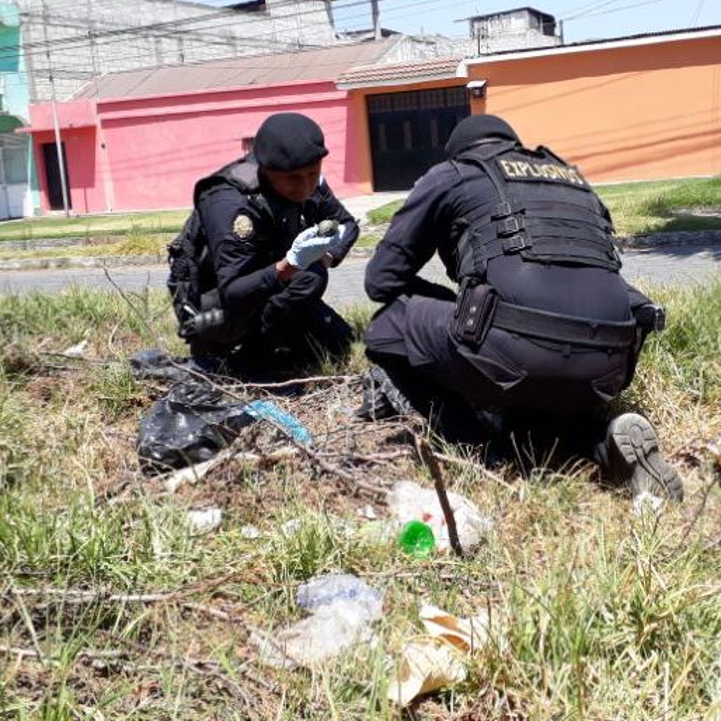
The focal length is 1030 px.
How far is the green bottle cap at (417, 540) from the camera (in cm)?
282.7
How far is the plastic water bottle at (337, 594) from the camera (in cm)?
250.8
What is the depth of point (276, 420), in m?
3.693
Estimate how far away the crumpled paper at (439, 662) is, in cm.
216.2
